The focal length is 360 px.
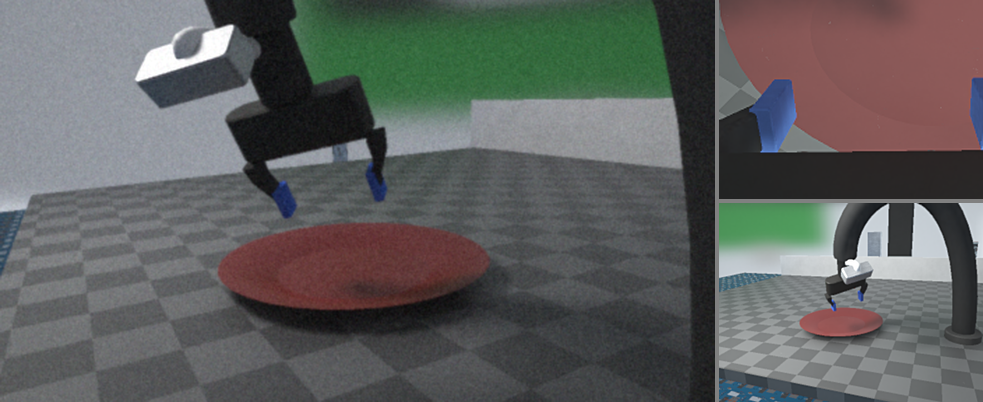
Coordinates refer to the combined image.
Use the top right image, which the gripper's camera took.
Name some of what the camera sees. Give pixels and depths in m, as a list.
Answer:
- plate (924, 5): 0.201 m

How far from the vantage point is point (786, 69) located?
27.4 centimetres

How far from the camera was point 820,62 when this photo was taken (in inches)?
10.53

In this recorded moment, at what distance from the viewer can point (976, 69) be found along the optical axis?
0.743ft

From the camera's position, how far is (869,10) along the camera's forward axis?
21.7cm
